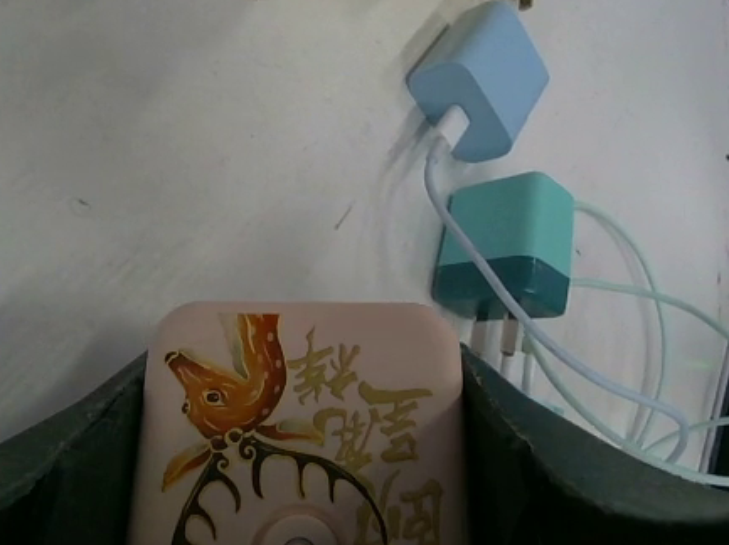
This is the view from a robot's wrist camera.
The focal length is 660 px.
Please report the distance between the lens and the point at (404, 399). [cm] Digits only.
10.6
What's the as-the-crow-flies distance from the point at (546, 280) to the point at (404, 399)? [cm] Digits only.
12.0
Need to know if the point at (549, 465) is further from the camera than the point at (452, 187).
no
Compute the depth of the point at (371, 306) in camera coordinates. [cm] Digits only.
11.4
